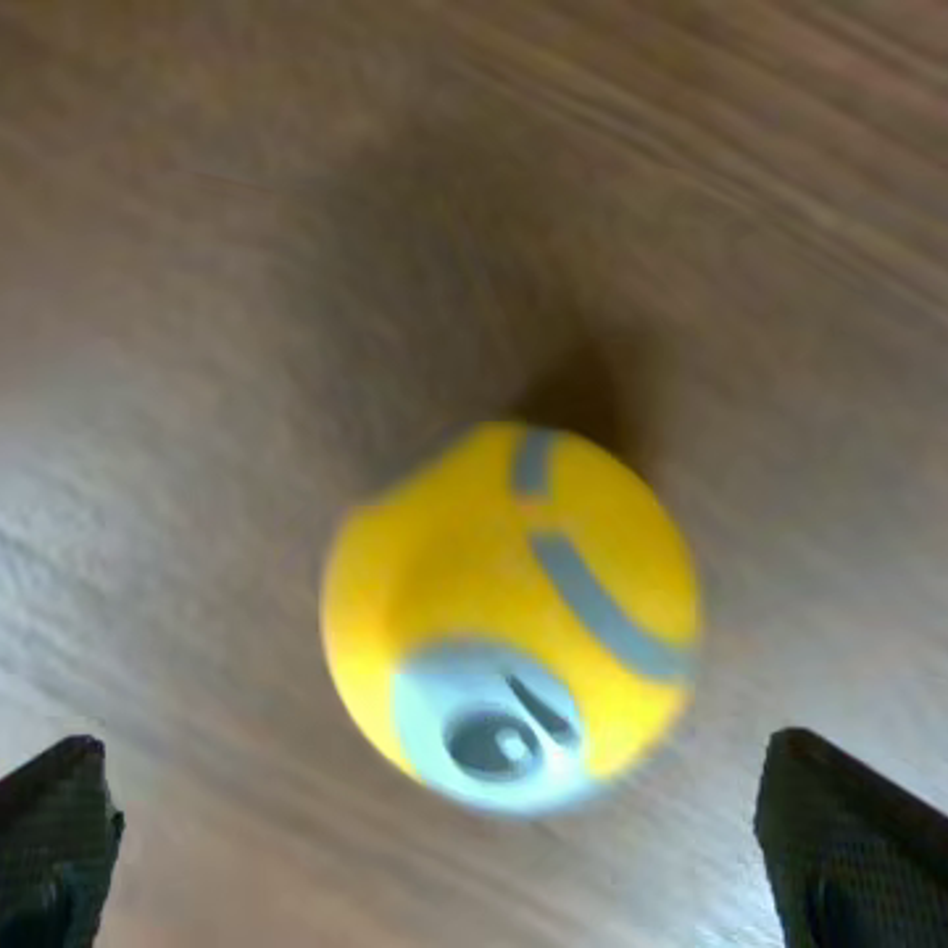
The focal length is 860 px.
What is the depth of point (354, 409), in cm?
16.6
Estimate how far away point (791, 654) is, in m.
0.160
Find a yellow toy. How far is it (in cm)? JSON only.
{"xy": [509, 606], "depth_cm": 11.1}
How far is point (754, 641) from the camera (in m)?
0.161
